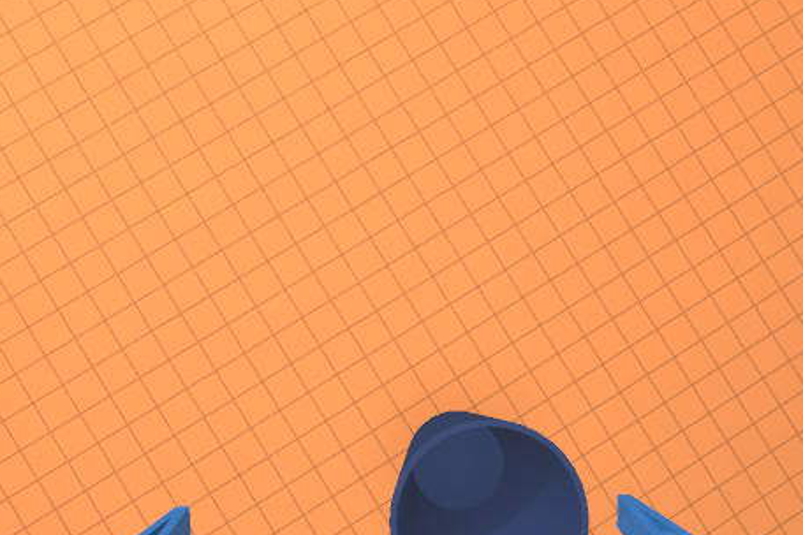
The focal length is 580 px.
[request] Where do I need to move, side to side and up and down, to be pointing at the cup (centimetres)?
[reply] Right: 5.1 cm, down: 9.3 cm
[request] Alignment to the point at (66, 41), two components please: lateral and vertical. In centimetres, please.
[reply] Left: 19.7 cm, up: 17.9 cm
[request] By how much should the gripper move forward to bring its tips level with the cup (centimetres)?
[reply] 17.6 cm
